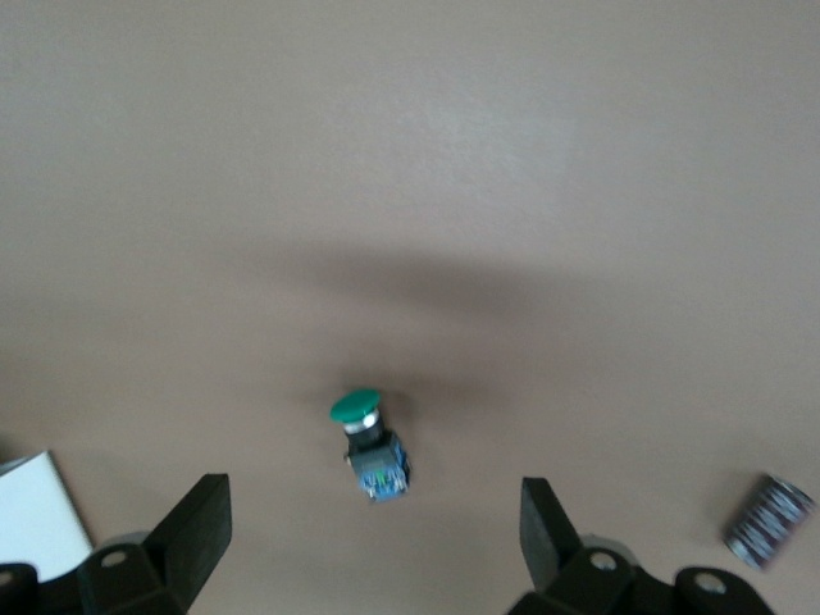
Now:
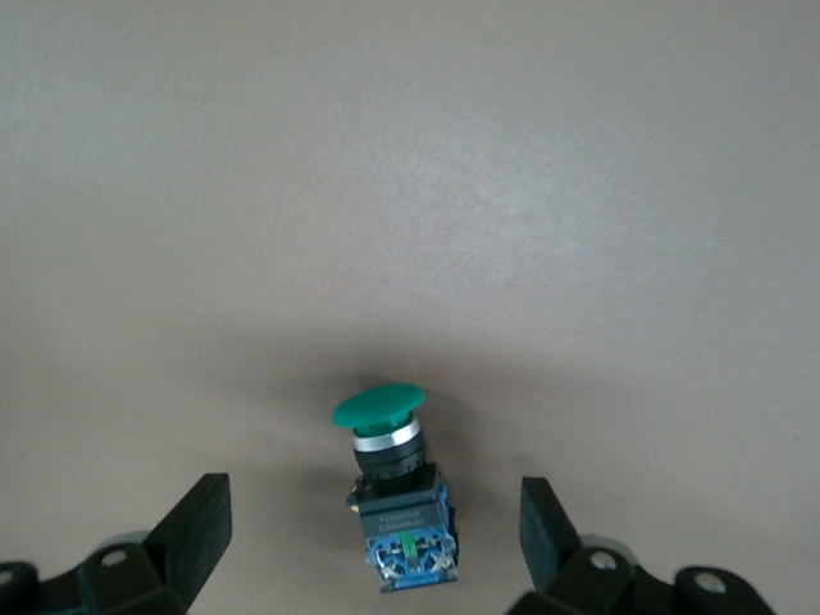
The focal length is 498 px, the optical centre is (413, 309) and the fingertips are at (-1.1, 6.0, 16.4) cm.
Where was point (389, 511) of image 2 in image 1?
[367, 462]
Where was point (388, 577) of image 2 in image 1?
[372, 496]
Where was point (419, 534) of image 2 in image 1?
[385, 472]
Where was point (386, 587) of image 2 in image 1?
[371, 502]
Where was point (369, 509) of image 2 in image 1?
[356, 460]
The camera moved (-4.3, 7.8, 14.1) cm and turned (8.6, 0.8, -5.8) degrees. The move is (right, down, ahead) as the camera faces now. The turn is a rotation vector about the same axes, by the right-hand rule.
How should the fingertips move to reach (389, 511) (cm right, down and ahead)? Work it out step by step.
In image 1: (367, 462)
Lens distortion: small
With the camera's turn undone = (367, 462) rotated by (-8.6, -0.8, 5.8) degrees = (337, 542)
Disparity in x = 337 - 389 = -52 px
Pixels from centre = 337 - 413 = -76 px
Depth = (focal length × move right - pixels from centre × move ahead) / disparity = (498 × (-4.3) - (-76) × 14.1) / (-52) = (-2141.4 - (-1071.6)) / (-52) = -1069.8 / (-52) = 20.6 cm
Right of the camera = (x - centre x) × depth / focal length = (389 - 413) × 20.6 / 498 = -1.0 cm
Down from the camera = (y - centre y) × depth / focal length = (511 - 309) × 20.6 / 498 = 8.4 cm
Offset = (right, down, depth) - fingertips = (-1.0, 8.4, 20.6) - (-1.1, 6.0, 16.4) = (0.1, 2.4, 4.2) cm
If I closed now, would that point be between the fingertips? no
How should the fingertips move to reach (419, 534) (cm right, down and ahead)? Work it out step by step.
In image 1: (385, 472)
Lens distortion: small
With the camera's turn undone = (385, 472) rotated by (-8.6, -0.8, 5.8) degrees = (355, 555)
Disparity in x = 355 - 419 = -64 px
Pixels from centre = 355 - 413 = -58 px
Depth = (focal length × move right - pixels from centre × move ahead) / disparity = (498 × (-4.3) - (-58) × 14.1) / (-64) = (-2141.4 - (-817.8)) / (-64) = -1323.6 / (-64) = 20.7 cm
Right of the camera = (x - centre x) × depth / focal length = (419 - 413) × 20.7 / 498 = 0.2 cm
Down from the camera = (y - centre y) × depth / focal length = (534 - 309) × 20.7 / 498 = 9.4 cm
Offset = (right, down, depth) - fingertips = (0.2, 9.4, 20.7) - (-1.1, 6.0, 16.4) = (1.3, 3.4, 4.3) cm
If I closed now, would that point be between the fingertips? no
